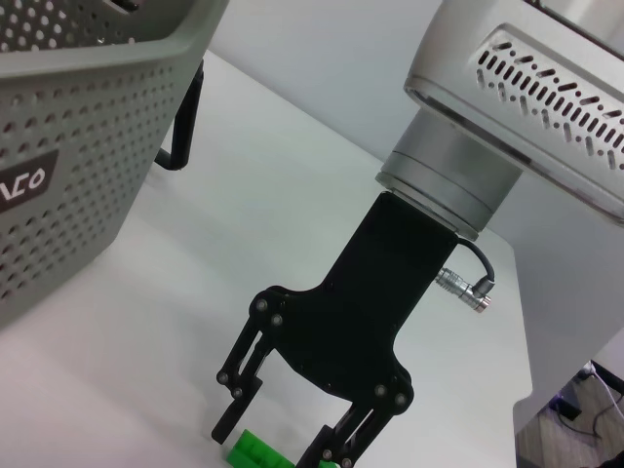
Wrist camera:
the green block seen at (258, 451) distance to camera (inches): 11.5
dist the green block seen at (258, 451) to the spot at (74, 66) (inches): 7.7
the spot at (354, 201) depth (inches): 26.9
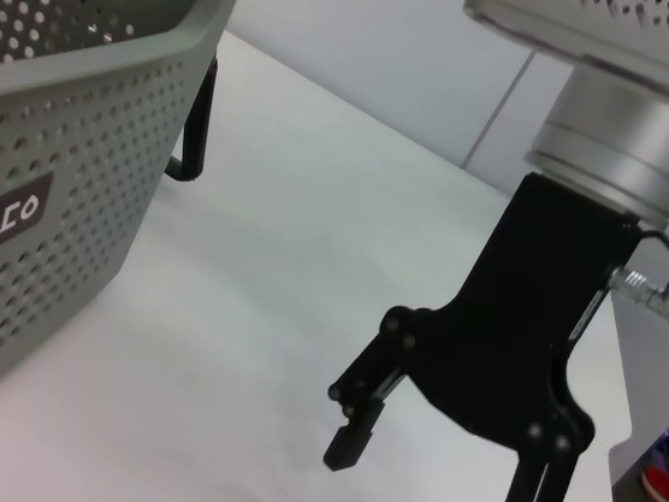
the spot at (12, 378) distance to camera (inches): 12.2
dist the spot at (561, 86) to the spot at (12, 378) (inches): 27.0
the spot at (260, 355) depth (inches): 15.8
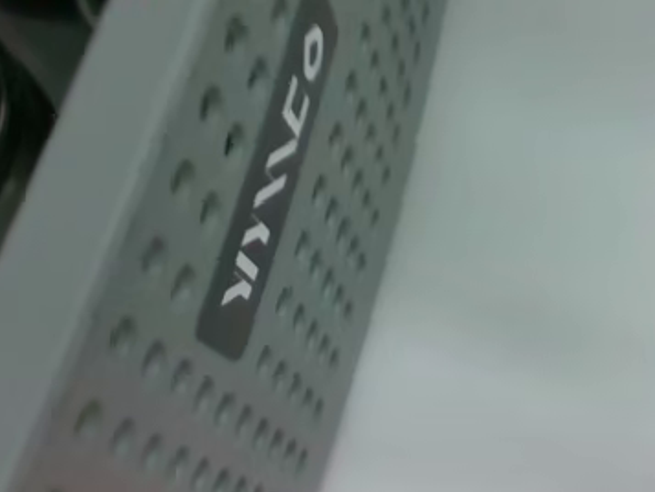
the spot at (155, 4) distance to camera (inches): 4.5
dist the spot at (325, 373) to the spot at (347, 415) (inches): 1.4
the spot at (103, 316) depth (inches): 4.8
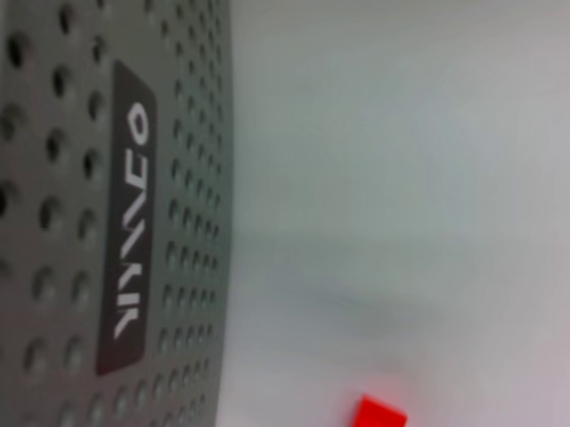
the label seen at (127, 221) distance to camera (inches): 4.1
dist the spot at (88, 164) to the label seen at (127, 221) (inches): 0.7
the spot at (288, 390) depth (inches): 7.7
